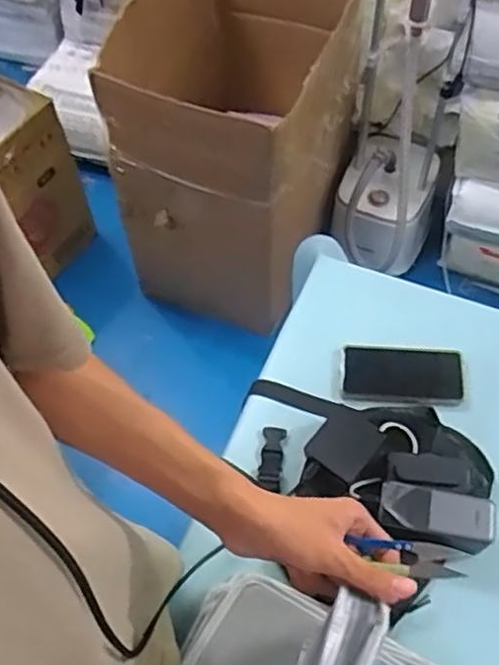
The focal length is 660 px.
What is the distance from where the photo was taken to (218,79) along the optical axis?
182.5 cm

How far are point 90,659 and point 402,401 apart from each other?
54.2 cm

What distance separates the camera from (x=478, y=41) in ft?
4.420

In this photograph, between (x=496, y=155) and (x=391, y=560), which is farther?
(x=496, y=155)

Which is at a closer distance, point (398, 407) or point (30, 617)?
point (30, 617)

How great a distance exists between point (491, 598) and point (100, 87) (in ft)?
3.710

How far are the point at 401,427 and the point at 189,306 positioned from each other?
3.436 feet

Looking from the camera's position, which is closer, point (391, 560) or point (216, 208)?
point (391, 560)

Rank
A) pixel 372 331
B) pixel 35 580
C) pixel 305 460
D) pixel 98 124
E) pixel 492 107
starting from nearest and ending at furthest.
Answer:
pixel 35 580 < pixel 305 460 < pixel 372 331 < pixel 492 107 < pixel 98 124

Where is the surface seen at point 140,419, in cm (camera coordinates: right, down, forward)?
(-8.0, 6.4, 48.5)

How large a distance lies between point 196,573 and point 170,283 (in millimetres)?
1133

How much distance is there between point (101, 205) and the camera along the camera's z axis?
2.024 metres

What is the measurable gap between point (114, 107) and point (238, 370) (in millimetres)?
699

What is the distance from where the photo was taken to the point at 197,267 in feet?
5.506

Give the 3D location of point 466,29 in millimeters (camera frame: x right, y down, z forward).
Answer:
(417, -578, 1307)

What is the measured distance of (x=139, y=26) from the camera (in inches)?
59.45

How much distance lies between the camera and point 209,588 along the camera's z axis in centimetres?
70.5

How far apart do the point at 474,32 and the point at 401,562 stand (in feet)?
3.875

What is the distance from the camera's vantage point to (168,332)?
1796mm

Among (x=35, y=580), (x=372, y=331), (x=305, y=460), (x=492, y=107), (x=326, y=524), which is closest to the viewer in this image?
(x=35, y=580)

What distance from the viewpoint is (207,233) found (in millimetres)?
1533

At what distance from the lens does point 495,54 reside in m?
1.350

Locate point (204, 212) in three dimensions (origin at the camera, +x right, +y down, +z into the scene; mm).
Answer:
(-98, -258, 1471)
